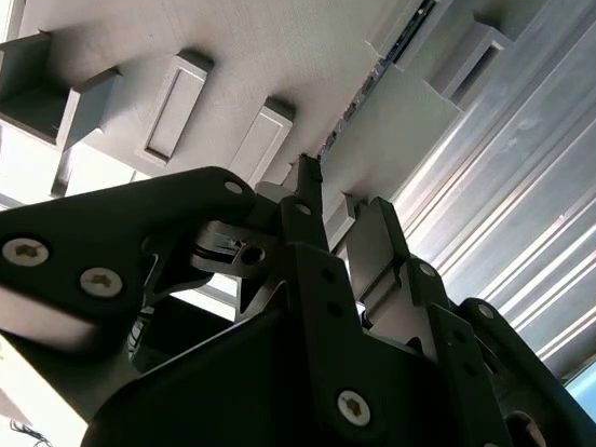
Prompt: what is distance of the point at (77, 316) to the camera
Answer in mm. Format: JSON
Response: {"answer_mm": 64}

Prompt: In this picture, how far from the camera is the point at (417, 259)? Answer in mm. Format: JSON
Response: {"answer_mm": 130}

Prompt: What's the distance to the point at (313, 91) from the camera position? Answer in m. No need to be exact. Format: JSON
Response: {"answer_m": 0.22}

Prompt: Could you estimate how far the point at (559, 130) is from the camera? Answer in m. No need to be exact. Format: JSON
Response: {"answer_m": 0.23}

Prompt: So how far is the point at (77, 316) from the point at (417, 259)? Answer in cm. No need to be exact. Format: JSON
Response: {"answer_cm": 10}

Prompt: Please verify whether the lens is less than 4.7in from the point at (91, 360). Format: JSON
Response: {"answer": true}

